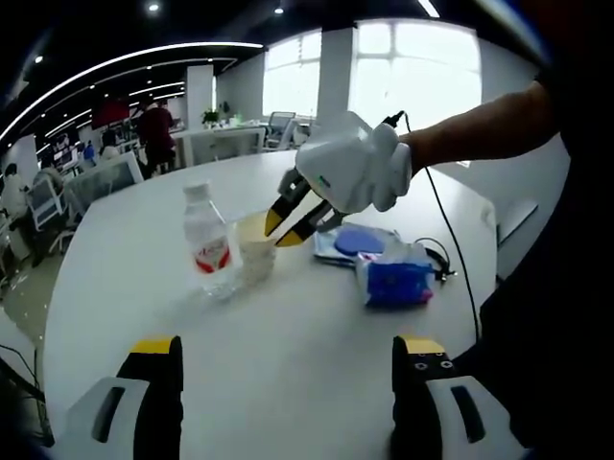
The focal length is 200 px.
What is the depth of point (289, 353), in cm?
24.3
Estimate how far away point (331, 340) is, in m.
0.256
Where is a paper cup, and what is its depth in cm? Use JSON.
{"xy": [256, 248], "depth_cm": 29.9}
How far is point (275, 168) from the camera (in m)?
0.788
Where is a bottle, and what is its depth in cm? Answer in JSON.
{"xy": [205, 229], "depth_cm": 22.5}
